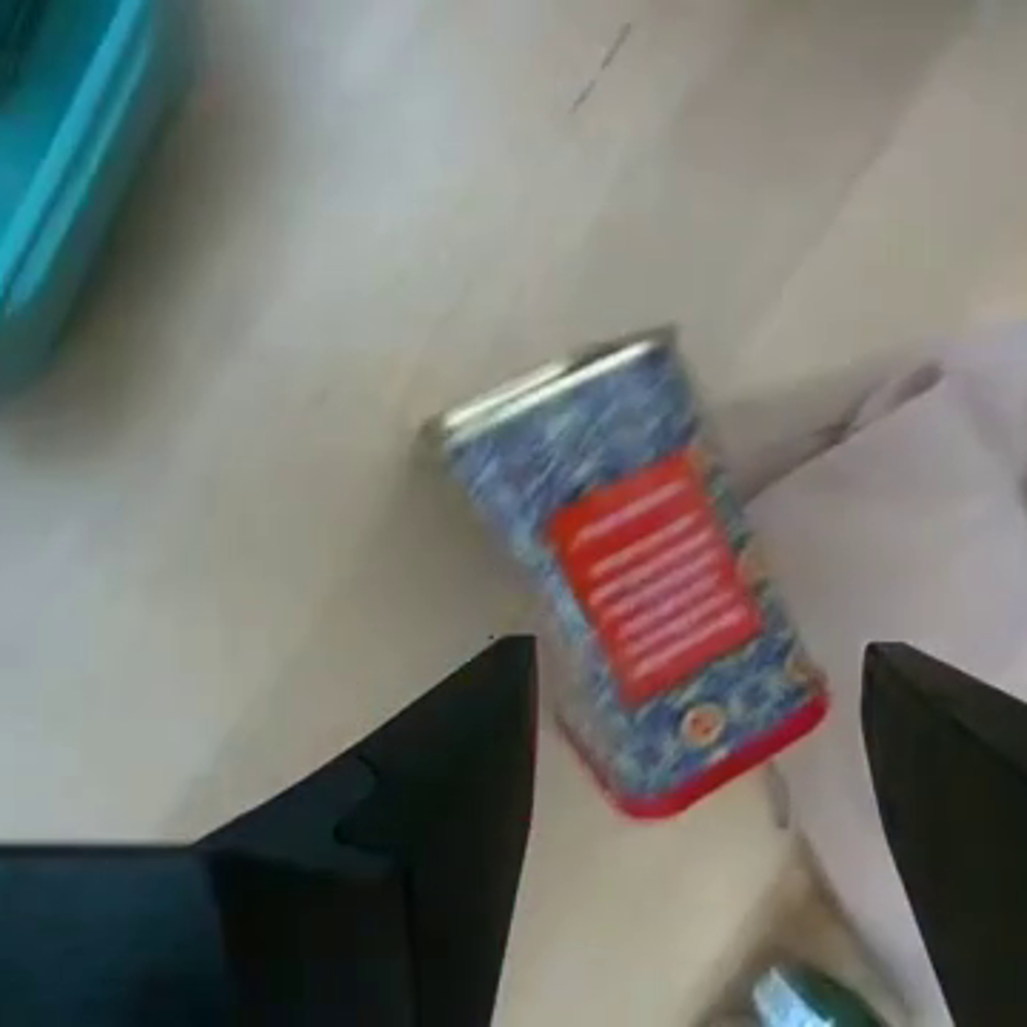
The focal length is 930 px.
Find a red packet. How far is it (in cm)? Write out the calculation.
Pixel: (643, 583)
Edge pixels: (549, 616), (742, 531)
Apparent size = √((742 - 549)² + (616 - 531)²) = 211 px
Physical size ≈ 3.7 cm
Distance = focal length · physical size / apparent size = 930 · 3.7 / 211 = 16.3 cm
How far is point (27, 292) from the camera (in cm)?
13.6
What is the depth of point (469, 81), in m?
0.21
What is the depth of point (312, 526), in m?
0.21
